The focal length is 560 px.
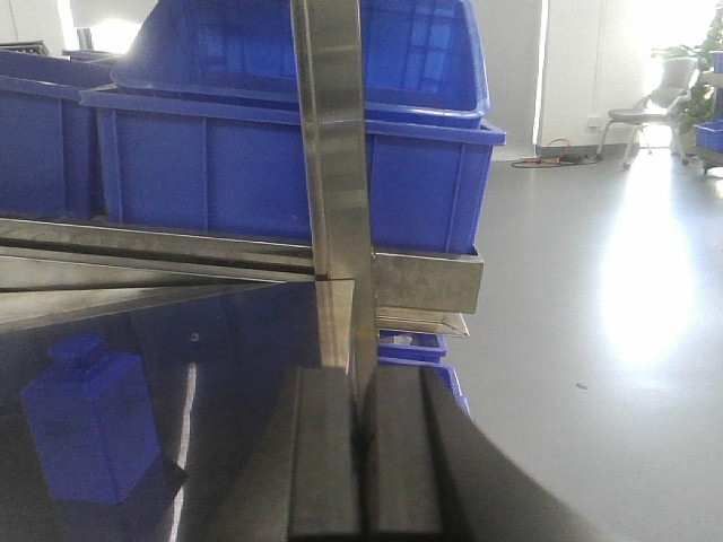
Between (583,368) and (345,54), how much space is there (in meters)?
1.379

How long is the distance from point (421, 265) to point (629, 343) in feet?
4.451

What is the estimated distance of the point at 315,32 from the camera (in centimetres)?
51.7

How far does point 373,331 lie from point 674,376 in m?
1.361

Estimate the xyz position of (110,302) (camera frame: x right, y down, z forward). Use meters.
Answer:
(-0.258, 0.051, 0.574)

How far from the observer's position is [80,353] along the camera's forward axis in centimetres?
29.2

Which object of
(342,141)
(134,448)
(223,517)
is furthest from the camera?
(342,141)

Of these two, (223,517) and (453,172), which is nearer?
(223,517)

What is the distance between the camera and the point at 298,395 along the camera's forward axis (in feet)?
0.332

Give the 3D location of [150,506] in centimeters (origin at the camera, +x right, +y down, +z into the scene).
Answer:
(-11.2, 13.5, 29.8)

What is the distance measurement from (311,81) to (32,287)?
376 mm

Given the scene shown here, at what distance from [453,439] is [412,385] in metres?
0.018

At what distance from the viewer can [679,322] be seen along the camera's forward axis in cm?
184.5

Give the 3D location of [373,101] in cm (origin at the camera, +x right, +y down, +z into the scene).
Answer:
(1.6, -23.3, 86.3)

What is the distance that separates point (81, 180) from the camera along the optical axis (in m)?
0.692

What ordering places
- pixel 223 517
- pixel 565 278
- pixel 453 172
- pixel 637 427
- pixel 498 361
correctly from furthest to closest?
1. pixel 565 278
2. pixel 498 361
3. pixel 637 427
4. pixel 453 172
5. pixel 223 517

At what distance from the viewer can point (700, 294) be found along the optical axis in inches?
78.81

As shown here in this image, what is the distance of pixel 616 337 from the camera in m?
1.761

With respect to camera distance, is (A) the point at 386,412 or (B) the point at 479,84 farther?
(B) the point at 479,84

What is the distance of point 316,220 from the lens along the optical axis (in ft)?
1.884

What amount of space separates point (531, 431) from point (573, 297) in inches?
28.80

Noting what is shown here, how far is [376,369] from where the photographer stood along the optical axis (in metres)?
0.108

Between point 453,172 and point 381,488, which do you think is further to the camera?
point 453,172
